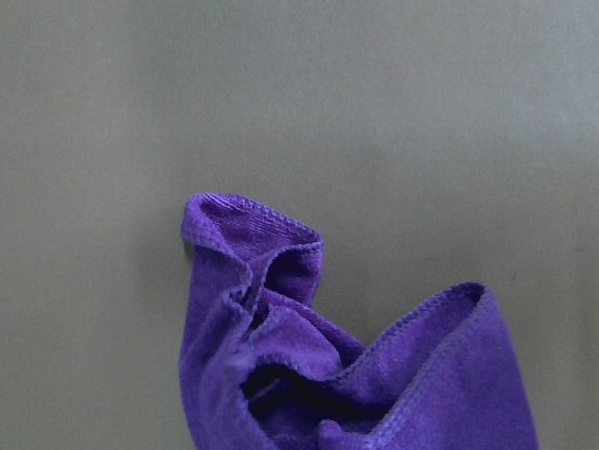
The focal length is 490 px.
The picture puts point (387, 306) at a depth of 0.23 m.
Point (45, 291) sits 0.23 m from the camera.
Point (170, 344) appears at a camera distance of 0.23 m.
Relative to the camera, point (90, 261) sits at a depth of 0.23 m.
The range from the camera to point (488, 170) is 0.23 m.
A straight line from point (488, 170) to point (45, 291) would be 0.21 m long.
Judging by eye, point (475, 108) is 0.23 m from the camera.
